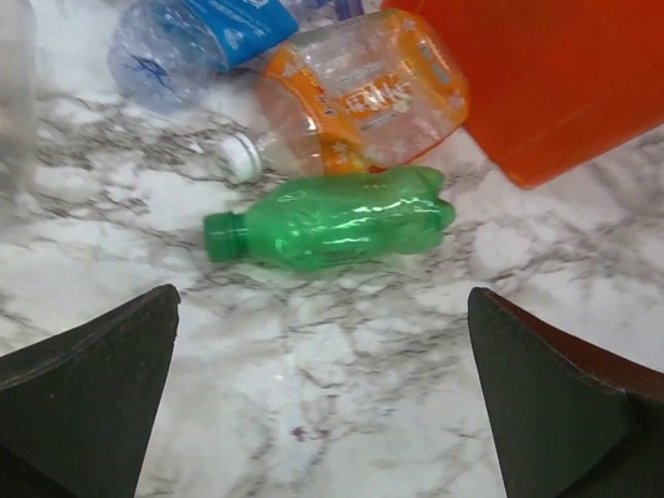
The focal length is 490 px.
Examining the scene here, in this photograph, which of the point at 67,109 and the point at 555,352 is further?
the point at 67,109

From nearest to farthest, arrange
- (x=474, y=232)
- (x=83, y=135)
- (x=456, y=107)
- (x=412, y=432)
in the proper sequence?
(x=83, y=135) < (x=412, y=432) < (x=456, y=107) < (x=474, y=232)

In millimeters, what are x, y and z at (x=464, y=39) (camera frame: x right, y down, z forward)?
(111, -175, 398)

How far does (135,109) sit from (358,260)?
0.177 meters

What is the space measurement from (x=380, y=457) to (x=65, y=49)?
0.333m

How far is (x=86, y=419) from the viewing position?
9.8 cm

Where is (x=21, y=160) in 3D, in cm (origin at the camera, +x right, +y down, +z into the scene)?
(-17.9, -5.1, 28.2)

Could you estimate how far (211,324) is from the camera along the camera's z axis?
11.65 inches

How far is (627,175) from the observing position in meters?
0.543

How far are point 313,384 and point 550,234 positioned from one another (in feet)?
0.915

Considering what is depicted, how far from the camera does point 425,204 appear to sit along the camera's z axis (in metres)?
0.316

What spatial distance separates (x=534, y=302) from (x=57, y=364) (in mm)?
395

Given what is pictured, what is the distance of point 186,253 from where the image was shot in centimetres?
30.4

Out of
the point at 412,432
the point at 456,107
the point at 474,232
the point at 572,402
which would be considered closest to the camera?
the point at 572,402

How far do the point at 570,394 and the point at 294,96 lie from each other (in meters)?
0.274

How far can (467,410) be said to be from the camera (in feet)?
1.150

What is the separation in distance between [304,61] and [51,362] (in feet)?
0.952

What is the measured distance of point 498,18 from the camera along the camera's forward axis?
367 mm

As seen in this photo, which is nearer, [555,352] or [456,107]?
[555,352]

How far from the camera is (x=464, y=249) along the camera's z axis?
40.1 cm

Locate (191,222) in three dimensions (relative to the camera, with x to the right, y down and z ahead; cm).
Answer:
(-8.9, -1.7, 31.1)

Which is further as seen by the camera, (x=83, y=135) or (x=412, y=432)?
(x=412, y=432)

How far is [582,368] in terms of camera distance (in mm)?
84
